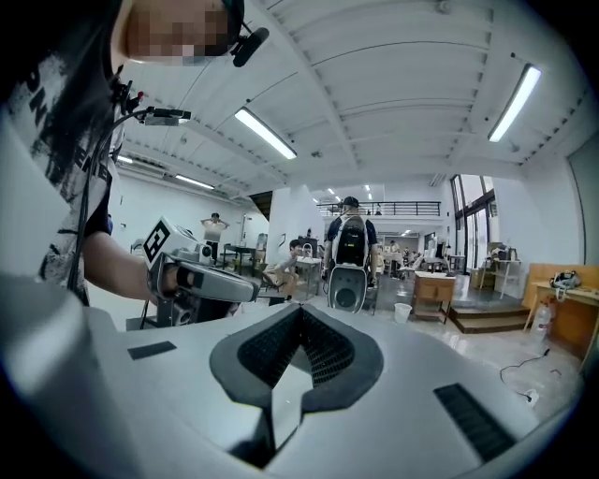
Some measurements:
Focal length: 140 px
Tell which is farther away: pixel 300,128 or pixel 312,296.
pixel 312,296
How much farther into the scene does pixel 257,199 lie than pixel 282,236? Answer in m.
1.26
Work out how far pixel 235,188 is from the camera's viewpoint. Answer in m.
4.36
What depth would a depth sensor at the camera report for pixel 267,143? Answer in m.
2.37
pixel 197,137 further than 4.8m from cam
nope
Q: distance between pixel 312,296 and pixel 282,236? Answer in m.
1.75
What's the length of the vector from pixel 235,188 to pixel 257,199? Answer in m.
0.95
